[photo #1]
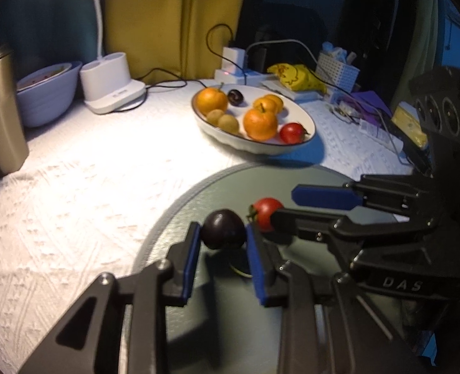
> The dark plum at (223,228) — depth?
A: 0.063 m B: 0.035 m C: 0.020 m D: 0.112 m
D
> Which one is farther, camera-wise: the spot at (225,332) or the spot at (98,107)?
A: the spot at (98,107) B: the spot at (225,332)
A
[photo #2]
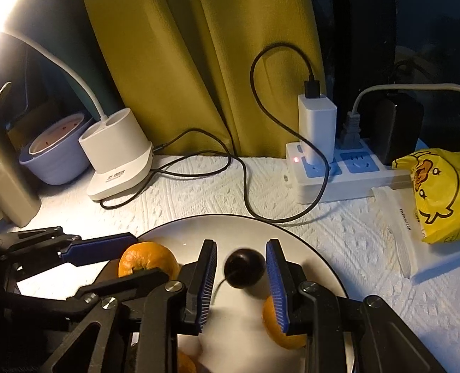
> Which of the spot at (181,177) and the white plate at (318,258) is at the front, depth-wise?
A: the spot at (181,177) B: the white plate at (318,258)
B
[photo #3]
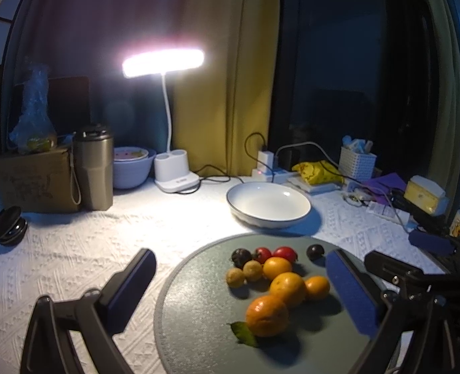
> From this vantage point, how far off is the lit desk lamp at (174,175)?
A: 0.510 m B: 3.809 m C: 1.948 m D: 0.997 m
A
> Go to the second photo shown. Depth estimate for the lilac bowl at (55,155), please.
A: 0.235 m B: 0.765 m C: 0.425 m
A
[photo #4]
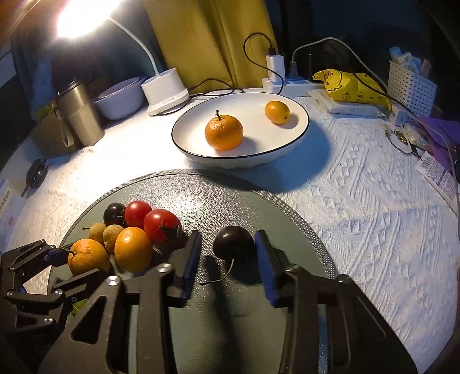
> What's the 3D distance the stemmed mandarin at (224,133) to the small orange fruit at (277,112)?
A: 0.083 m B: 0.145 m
A
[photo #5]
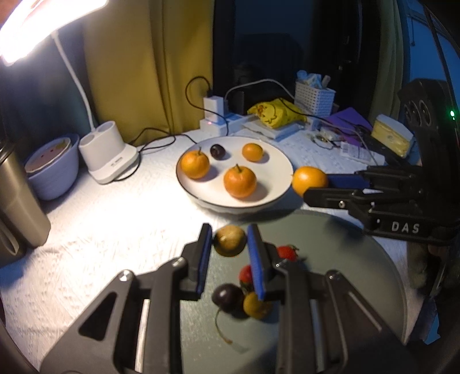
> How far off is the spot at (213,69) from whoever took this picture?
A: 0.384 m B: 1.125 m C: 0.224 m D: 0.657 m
A
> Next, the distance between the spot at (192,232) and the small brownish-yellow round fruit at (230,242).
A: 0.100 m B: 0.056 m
A
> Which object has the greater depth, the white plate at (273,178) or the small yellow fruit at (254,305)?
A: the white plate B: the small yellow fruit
A
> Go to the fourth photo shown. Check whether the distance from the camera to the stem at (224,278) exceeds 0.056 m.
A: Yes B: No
A
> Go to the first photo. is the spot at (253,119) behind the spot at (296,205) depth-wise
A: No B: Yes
B
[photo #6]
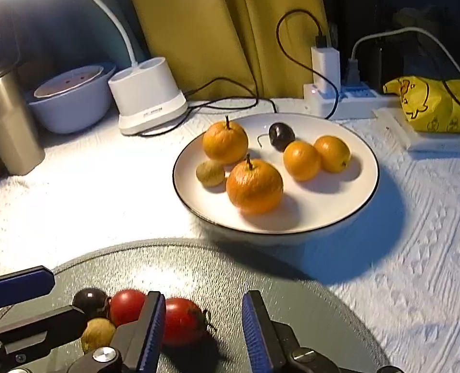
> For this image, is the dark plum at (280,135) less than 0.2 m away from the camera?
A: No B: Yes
A
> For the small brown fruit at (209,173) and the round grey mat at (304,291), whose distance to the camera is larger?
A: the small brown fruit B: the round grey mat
A
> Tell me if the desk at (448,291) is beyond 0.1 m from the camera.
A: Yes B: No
A
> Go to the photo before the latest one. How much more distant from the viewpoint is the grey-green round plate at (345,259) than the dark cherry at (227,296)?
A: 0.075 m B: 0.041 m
B
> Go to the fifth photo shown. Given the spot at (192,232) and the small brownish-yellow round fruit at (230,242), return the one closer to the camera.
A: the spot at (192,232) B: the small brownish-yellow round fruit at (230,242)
B
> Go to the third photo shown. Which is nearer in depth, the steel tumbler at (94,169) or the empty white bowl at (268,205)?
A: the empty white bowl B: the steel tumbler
B
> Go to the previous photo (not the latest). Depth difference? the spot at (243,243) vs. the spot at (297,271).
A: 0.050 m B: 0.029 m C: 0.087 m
A
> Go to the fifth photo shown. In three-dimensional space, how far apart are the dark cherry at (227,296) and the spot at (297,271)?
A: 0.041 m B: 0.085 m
B
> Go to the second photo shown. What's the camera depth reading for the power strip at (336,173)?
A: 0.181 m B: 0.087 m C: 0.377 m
A
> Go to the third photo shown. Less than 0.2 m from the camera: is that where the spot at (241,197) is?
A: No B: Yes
A
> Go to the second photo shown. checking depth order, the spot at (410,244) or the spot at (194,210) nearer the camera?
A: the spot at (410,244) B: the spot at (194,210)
A
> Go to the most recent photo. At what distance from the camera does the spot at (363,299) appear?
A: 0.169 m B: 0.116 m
A
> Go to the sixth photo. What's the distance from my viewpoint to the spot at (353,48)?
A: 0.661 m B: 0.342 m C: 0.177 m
B
